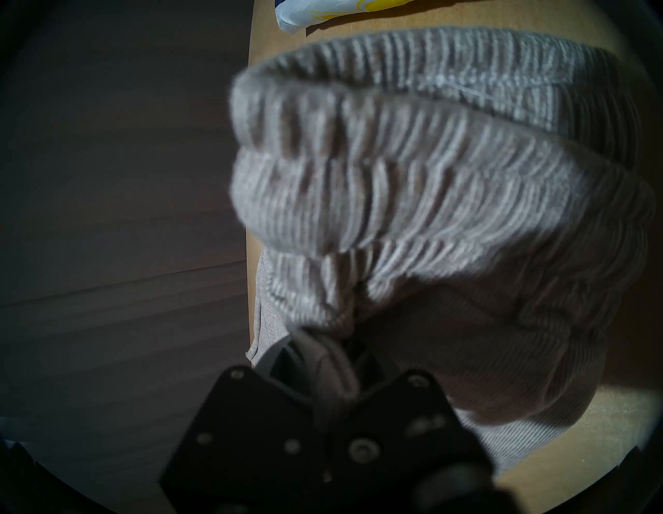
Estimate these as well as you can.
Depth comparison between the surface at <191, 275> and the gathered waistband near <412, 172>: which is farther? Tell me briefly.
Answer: It would be the surface at <191, 275>.
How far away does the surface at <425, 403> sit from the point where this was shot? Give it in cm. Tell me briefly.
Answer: That's 6.4 centimeters.
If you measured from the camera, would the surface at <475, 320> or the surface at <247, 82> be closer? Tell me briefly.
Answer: Looks like the surface at <247, 82>.
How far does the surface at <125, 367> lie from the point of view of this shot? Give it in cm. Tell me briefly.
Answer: Somewhere near 85.6 centimeters.
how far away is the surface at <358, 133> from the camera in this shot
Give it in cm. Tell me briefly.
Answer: 7.5 centimeters, roughly.
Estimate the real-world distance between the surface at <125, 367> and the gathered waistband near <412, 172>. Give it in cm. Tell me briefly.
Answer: Around 122.0 centimeters, point to point.
